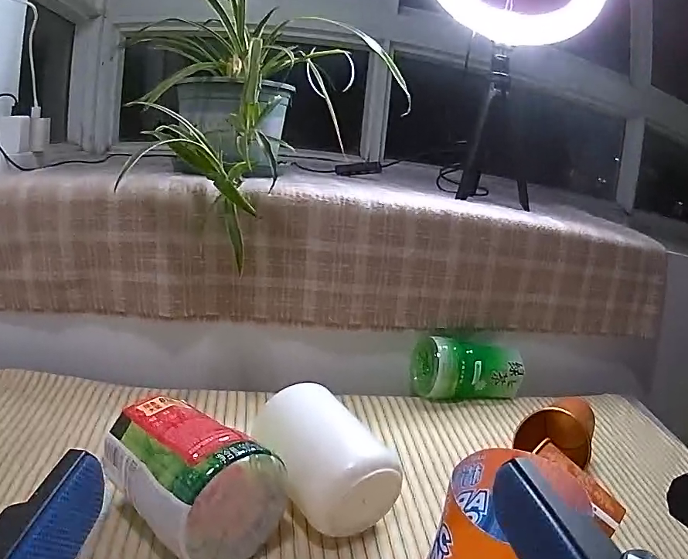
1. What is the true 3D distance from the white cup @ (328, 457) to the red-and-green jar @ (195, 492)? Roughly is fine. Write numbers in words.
Four inches
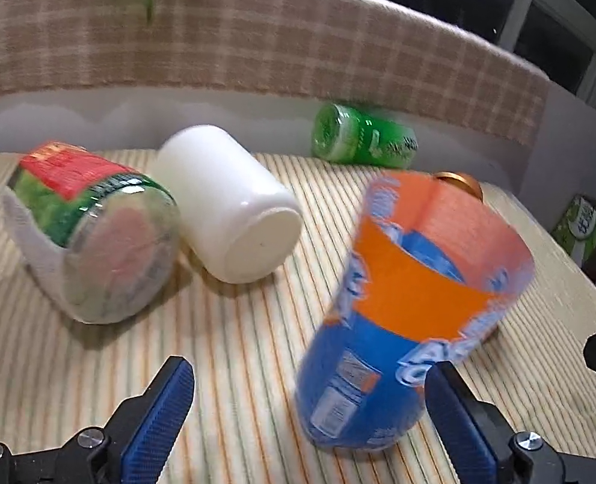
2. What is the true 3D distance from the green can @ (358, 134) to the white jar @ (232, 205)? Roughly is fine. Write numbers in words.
Nine inches
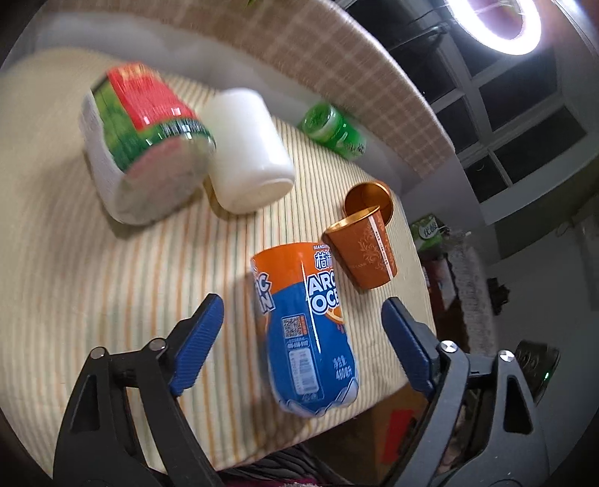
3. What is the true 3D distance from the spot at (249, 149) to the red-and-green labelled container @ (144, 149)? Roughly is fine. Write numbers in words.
Three inches
